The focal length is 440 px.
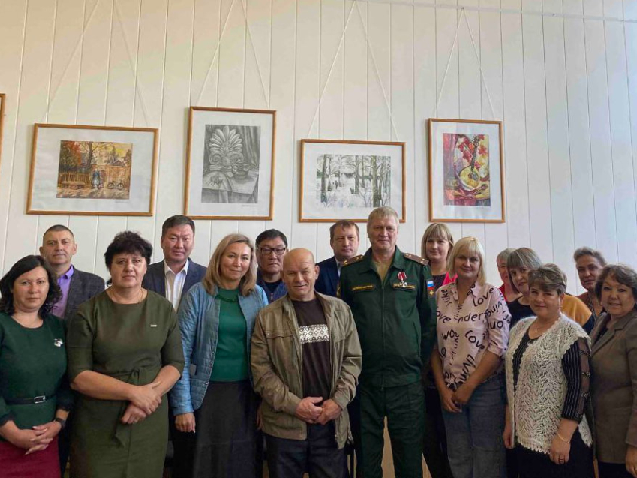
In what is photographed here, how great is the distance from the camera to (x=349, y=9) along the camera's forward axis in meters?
3.58

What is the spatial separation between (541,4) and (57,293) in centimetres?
420

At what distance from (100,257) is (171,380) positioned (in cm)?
178

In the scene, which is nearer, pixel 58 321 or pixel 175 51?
pixel 58 321

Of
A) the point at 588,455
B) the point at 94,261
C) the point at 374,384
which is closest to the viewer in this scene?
the point at 588,455

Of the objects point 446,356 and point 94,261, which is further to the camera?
point 94,261

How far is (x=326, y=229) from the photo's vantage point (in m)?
3.36

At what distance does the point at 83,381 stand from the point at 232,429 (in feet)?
2.03

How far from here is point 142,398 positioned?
166cm

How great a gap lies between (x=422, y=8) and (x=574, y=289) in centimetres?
261

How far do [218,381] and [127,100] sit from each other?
2.41 m

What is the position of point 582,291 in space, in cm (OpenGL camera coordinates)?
(216, -43, -362)

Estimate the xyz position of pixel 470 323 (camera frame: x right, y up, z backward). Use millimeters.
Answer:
(686, -378, -1989)

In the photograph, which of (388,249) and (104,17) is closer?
(388,249)

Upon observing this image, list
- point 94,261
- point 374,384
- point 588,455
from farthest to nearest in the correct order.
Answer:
point 94,261 > point 374,384 > point 588,455

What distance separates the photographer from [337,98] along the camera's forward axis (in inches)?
137

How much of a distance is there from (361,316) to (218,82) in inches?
89.8

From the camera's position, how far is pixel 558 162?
3.65 meters

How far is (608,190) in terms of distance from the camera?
12.1 ft

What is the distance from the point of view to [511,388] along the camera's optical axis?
5.98 ft

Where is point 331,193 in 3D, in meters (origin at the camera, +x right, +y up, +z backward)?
(0.10, 0.35, -3.38)

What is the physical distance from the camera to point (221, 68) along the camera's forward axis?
3412 mm

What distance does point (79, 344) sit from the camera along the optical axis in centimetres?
167
